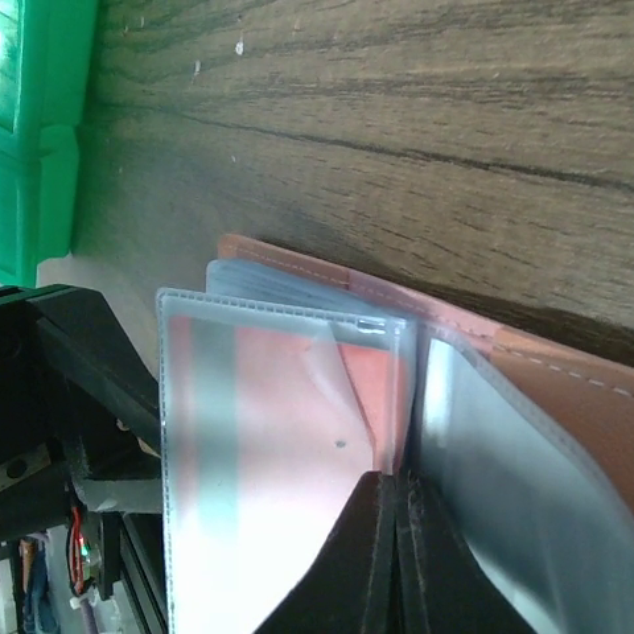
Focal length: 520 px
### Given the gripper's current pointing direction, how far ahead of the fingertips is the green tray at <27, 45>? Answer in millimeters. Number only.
193

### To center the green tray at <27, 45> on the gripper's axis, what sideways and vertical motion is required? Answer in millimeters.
left 171, up 85

